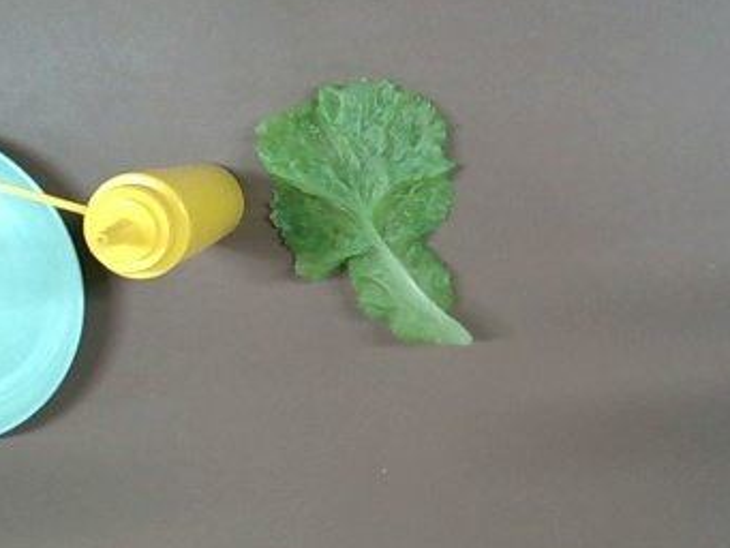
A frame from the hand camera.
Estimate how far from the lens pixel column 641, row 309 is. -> 0.510 m
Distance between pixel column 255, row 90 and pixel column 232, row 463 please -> 0.237 m
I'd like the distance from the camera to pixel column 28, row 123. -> 0.516 m
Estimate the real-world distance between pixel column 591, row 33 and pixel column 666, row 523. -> 0.316 m
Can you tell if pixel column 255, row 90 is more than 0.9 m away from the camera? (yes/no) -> no
